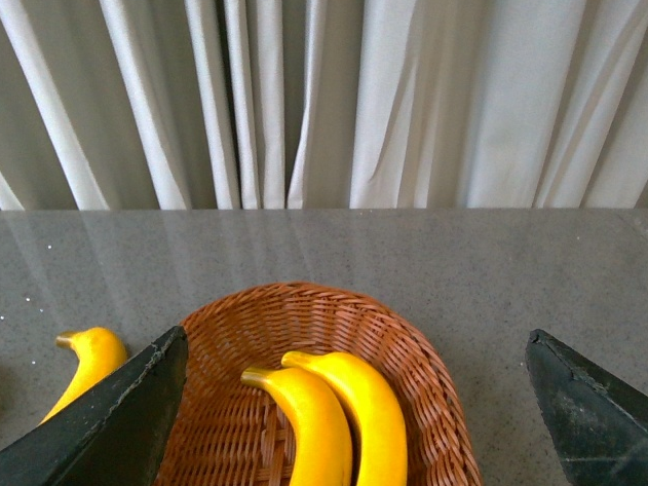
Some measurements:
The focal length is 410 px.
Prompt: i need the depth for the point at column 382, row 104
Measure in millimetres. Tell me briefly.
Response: About 536 mm from the camera.

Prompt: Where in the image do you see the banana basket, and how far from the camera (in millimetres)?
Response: column 303, row 295, 382 mm

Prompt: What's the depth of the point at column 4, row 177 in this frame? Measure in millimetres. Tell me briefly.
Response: It's about 634 mm away.

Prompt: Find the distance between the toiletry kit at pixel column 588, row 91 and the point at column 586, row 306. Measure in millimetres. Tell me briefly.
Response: I can't see the toiletry kit here.

